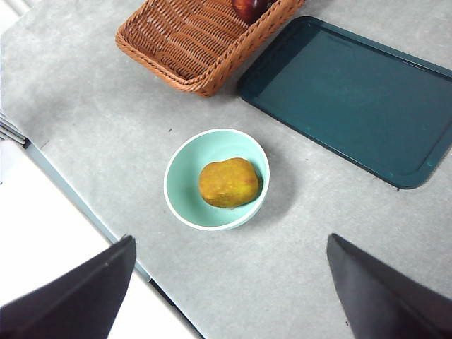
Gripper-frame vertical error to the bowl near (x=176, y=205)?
3.8in down
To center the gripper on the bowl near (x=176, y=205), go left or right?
left
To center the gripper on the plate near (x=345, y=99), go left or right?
right
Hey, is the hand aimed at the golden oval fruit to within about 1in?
no
